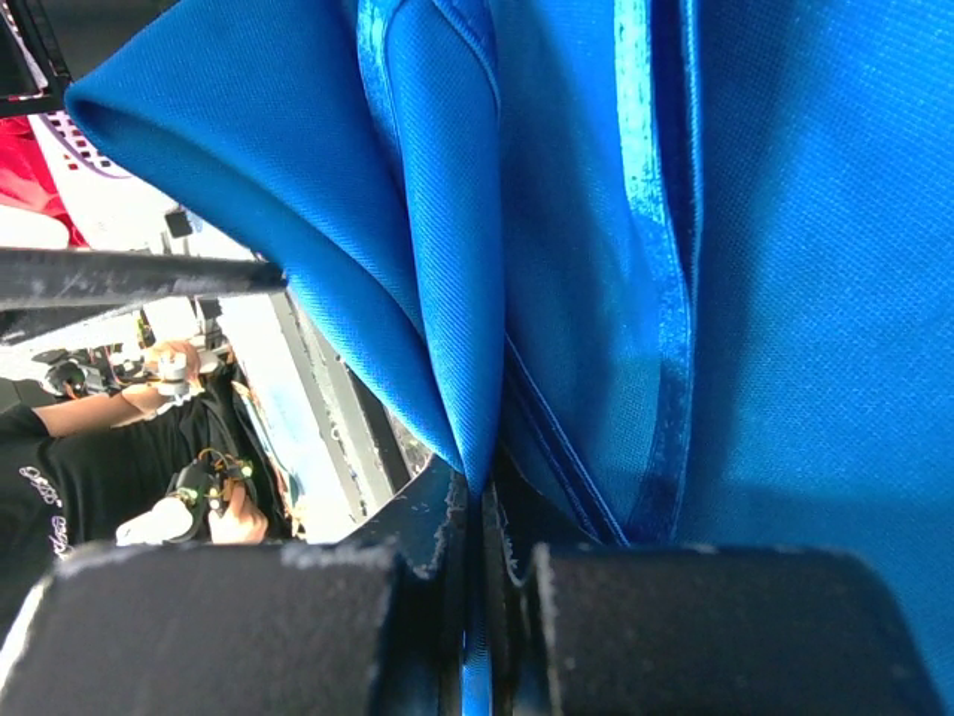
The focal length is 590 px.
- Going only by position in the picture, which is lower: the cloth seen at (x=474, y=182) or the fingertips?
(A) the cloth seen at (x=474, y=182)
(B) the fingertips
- B
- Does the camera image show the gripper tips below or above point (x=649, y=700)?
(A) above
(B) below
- A
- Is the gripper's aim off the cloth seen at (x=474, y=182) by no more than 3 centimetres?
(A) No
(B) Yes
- A
